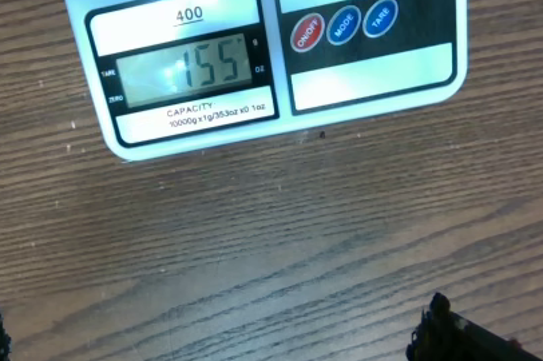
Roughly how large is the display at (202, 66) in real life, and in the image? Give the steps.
Real span ≈ 5.2 cm
Opposite edges: (122, 84), (248, 57)
Span in pixels = √((248 − 122)² + (84 − 57)²) = 129 px
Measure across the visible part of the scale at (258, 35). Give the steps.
Real span ≈ 15.3 cm
Opposite edges: (79, 47), (466, 47)
Span in pixels = 466 − 79 = 387 px
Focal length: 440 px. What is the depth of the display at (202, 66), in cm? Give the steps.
Distance from the camera = focal length × real span ÷ span in pixels = 440 × 5.2 ÷ 129 = 17.7 cm
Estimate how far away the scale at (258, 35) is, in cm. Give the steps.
Distance from the camera = focal length × real span ÷ span in pixels = 440 × 15.3 ÷ 387 = 17.4 cm
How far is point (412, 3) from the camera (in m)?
0.166
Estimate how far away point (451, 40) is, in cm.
17.1
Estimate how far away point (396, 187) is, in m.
0.201
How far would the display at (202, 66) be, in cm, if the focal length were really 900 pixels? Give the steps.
Distance from the camera = focal length × real span ÷ span in pixels = 900 × 5.2 ÷ 129 = 36.3 cm
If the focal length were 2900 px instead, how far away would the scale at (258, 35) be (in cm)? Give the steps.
Distance from the camera = focal length × real span ÷ span in pixels = 2900 × 15.3 ÷ 387 = 114.7 cm
